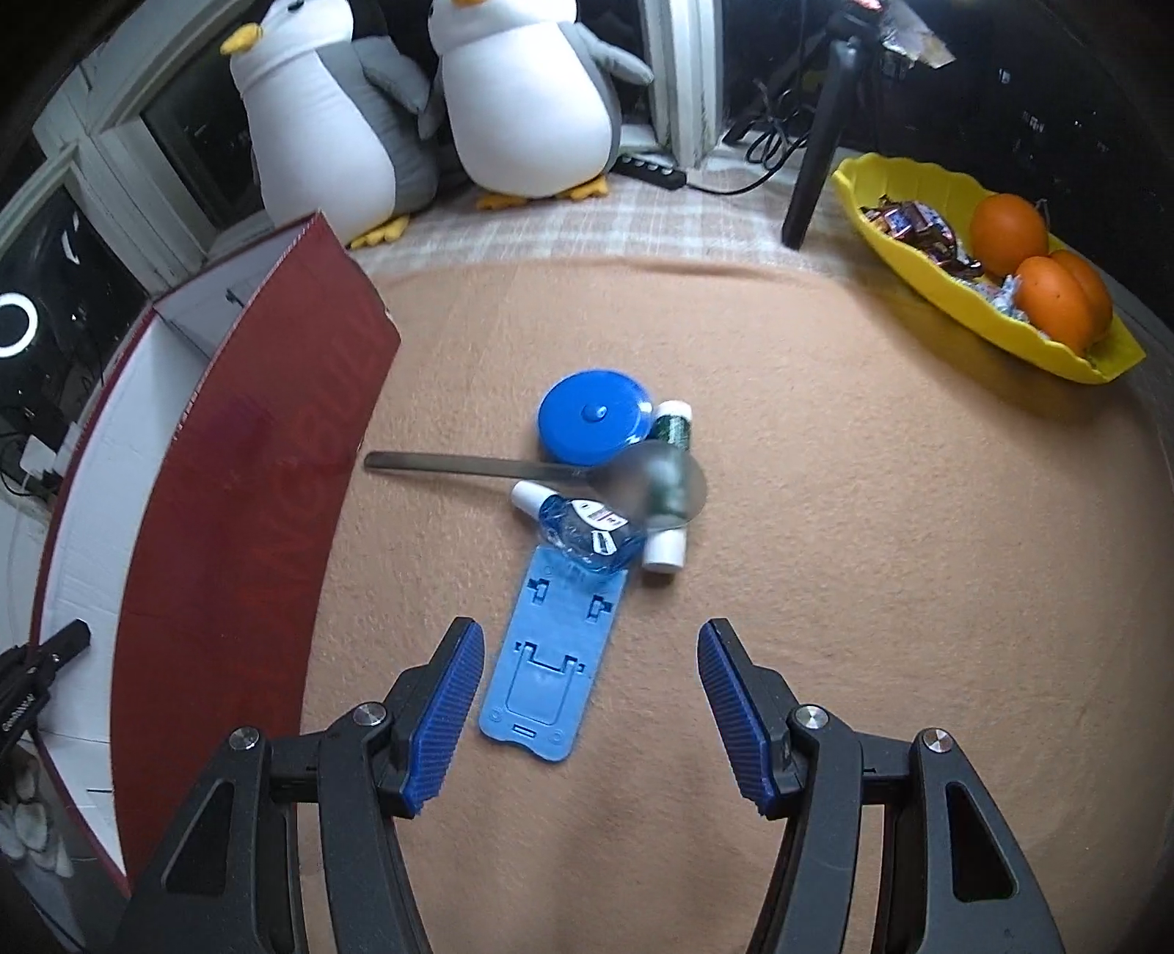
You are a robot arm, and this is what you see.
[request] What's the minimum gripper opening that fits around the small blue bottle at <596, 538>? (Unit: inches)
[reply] 0.8 in.
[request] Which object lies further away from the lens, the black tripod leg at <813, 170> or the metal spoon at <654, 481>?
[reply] The black tripod leg.
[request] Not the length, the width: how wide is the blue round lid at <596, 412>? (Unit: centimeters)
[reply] 4.9 cm.
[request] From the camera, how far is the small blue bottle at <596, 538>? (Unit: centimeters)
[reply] 16.0 cm.
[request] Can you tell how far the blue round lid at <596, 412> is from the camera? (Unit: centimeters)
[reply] 18.8 cm.
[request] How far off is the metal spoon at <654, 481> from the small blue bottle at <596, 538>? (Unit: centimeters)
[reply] 3.1 cm.
